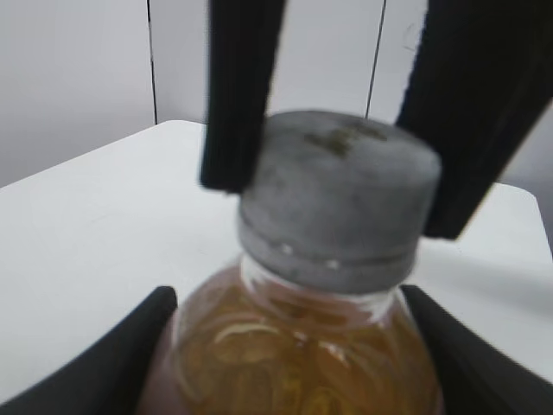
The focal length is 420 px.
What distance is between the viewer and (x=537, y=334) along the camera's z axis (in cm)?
28.3

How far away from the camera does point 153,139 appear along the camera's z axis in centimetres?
55.0

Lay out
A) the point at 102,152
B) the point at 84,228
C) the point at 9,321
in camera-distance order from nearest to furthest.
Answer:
the point at 9,321
the point at 84,228
the point at 102,152

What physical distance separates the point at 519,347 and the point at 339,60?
1.268 feet

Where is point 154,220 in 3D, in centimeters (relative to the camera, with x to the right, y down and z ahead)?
(-10.8, 2.4, 37.5)

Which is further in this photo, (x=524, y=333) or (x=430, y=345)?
(x=524, y=333)

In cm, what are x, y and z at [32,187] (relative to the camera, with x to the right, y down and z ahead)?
(-23.5, -0.6, 41.2)

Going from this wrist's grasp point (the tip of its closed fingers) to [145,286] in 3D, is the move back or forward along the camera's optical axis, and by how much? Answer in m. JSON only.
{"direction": "forward", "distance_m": 0.177}

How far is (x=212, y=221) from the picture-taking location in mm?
382

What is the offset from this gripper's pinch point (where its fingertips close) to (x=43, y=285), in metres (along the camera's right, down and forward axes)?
(-0.160, 0.027, 0.170)

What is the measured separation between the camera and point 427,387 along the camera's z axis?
0.092 m

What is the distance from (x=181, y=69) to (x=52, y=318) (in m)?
0.453

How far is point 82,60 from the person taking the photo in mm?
540

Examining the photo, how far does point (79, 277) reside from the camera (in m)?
0.300

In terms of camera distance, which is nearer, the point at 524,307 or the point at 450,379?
the point at 450,379

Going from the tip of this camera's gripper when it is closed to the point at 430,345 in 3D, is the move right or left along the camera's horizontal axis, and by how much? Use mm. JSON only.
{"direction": "right", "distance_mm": 31}

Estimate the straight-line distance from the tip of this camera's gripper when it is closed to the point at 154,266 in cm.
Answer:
22.0

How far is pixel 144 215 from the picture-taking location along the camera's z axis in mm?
383

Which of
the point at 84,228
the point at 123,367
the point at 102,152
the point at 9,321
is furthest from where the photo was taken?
the point at 102,152

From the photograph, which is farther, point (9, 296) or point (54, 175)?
point (54, 175)

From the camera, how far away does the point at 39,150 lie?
1.718ft

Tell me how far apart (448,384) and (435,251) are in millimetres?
298

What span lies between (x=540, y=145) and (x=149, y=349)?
0.515 meters

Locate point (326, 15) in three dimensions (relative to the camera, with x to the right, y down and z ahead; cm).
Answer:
(6.1, -21.8, 52.5)

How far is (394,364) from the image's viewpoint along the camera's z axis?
0.089m

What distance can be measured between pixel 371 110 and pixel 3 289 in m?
0.439

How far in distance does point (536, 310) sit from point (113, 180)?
1.276 ft
